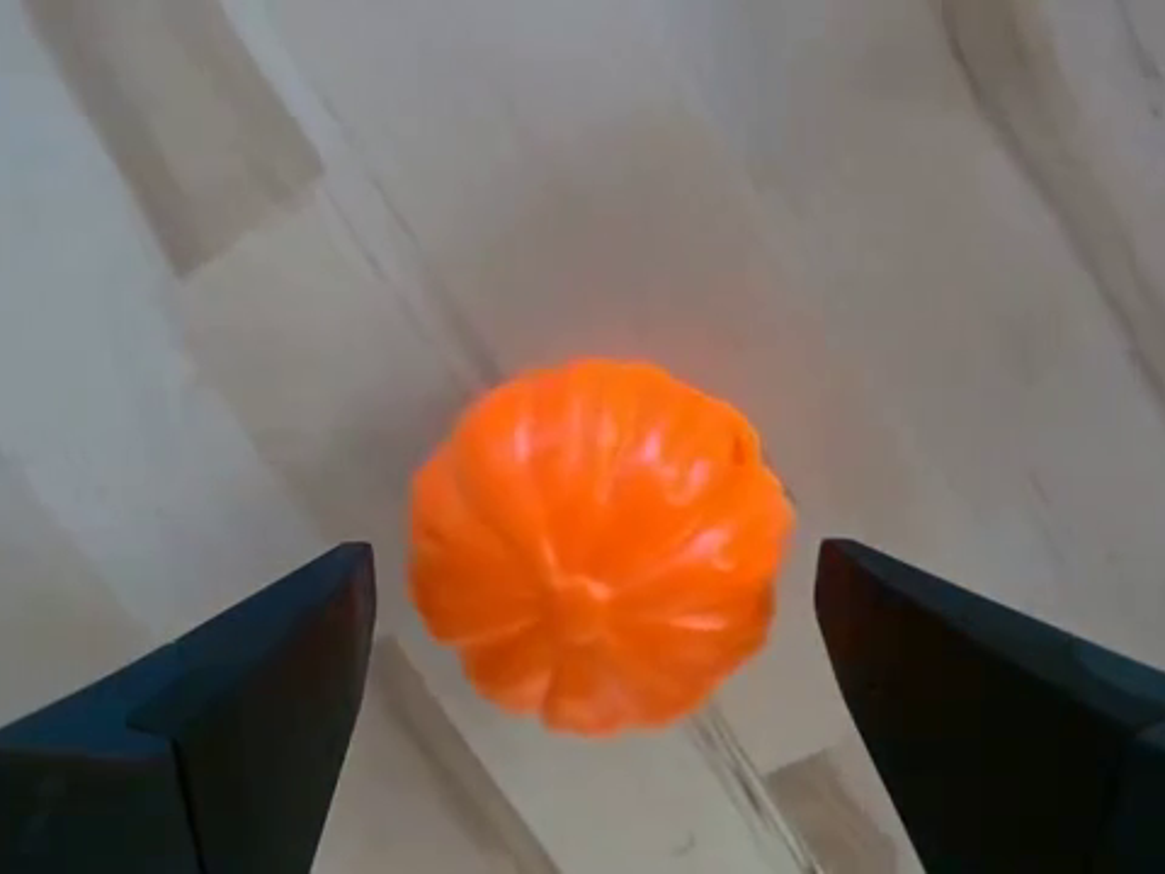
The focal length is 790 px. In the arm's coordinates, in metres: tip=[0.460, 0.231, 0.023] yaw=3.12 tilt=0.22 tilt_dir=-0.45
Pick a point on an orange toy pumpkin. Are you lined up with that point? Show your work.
Orange toy pumpkin: pixel (603, 547)
Going straight down, the gripper lands at: (604, 573)
Gap right in the picture ≈ 0.001 m
Gap up in the picture ≈ 0.010 m
Picture right, in the arm's axes = (cos(yaw), sin(yaw)) = (cos(3.12), sin(3.12)) = (-1.000, 0.022)
Picture up, in the arm's axes = (-sin(yaw), cos(yaw)) = (-0.022, -1.000)
Move = gap right * picture right + gap up * picture up = 0.001 * (-1.000, 0.022) + 0.010 * (-0.022, -1.000) = (-0.001, -0.010) m
New position = tip + move = (0.460, 0.231) + (-0.001, -0.010) = (0.459, 0.221) m
Distance to move = sqrt((-0.001)^2 + (-0.010)^2) = 0.010 m
Lined up (within 0.02 m)? 0.010 < 0.02, so yes
